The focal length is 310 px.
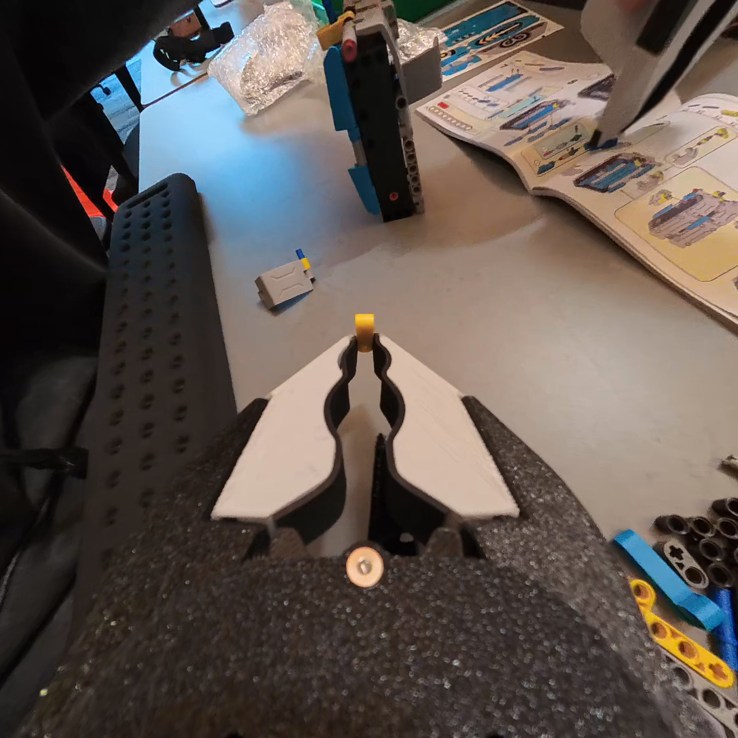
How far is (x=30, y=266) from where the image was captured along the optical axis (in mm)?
239

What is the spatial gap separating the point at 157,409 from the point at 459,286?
215mm

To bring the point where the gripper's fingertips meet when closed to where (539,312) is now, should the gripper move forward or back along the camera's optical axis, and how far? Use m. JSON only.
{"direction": "forward", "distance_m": 0.034}

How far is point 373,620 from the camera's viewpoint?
0.045m

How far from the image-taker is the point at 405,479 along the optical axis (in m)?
0.070

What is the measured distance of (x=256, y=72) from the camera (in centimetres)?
42.1

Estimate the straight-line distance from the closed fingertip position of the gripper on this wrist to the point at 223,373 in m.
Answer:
0.122

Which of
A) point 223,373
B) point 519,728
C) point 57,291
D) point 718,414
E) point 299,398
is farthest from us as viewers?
point 57,291

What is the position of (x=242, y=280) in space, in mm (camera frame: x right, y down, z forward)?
(-111, -77, 271)

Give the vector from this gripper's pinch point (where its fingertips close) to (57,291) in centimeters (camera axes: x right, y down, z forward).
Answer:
(-26.5, -5.1, 11.2)

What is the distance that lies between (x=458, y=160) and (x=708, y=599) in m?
0.311

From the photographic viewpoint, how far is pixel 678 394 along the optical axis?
0.149 m

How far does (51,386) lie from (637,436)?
43.3 centimetres

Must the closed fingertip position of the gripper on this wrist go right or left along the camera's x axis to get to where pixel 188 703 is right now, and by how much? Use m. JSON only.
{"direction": "left", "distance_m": 0.022}

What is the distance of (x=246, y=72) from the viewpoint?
423 mm

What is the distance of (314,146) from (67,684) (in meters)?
0.424

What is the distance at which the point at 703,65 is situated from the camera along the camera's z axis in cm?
24.7

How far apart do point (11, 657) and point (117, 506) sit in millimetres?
182

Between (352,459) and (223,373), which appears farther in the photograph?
(223,373)

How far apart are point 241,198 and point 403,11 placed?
359mm

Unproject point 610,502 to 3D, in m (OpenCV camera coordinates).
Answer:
(0.107, 0.059, 0.137)

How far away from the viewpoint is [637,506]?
0.134 meters

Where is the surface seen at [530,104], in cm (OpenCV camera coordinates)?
(13.7, -22.5, 26.3)

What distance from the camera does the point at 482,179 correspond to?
0.828 ft

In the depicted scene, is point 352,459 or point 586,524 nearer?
point 586,524

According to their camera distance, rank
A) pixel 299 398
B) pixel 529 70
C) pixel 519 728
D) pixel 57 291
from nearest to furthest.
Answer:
pixel 519 728
pixel 299 398
pixel 57 291
pixel 529 70

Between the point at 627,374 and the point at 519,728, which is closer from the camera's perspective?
the point at 519,728
